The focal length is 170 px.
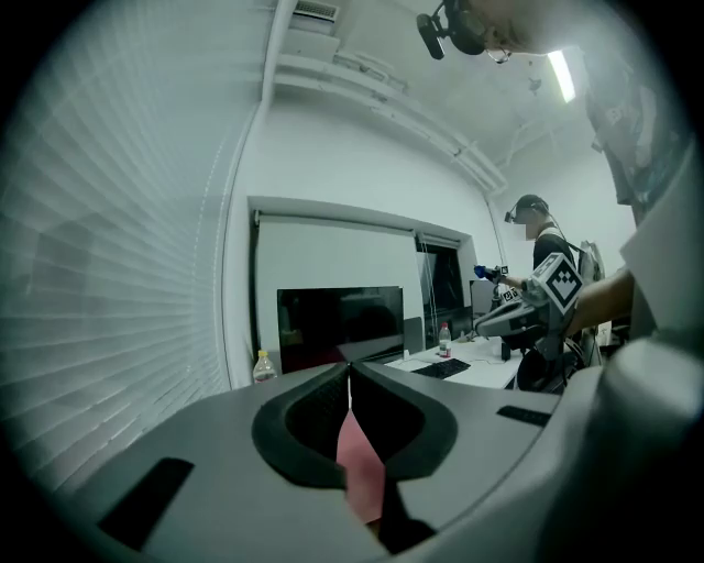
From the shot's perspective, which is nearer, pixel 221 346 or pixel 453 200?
pixel 221 346

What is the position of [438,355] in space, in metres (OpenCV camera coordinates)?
(0.512, 0.423, 0.848)

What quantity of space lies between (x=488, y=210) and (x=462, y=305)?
67.46 inches

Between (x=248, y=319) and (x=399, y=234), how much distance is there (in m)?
1.19

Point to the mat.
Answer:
[362, 471]

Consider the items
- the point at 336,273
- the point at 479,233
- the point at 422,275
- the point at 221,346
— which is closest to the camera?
the point at 221,346

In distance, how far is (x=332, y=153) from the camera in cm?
95.4

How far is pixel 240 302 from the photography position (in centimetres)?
67.0

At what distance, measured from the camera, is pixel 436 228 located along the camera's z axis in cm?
132.7

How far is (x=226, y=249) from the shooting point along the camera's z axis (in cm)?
49.7

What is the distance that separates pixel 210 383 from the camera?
31.5 cm

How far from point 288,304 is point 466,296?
1828mm

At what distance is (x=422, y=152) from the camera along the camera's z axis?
1454 mm

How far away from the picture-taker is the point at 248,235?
32.95 inches

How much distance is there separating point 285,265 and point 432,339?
1.29 meters

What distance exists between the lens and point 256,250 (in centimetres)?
84.2

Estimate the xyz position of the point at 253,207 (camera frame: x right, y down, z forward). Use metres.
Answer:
(-0.540, -0.426, 0.808)
